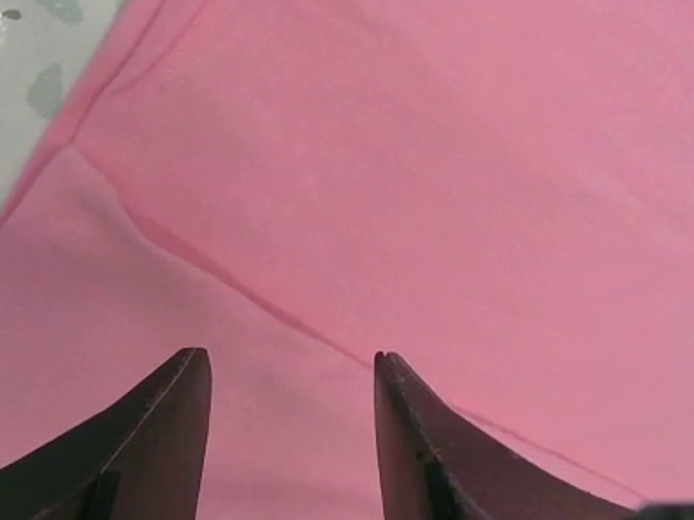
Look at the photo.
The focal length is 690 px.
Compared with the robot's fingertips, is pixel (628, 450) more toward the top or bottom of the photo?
Bottom
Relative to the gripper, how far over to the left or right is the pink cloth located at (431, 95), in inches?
1.9 inches right
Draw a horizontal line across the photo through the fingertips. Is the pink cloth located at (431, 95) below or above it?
Above
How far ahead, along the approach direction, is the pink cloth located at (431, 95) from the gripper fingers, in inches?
Around 5.4 inches
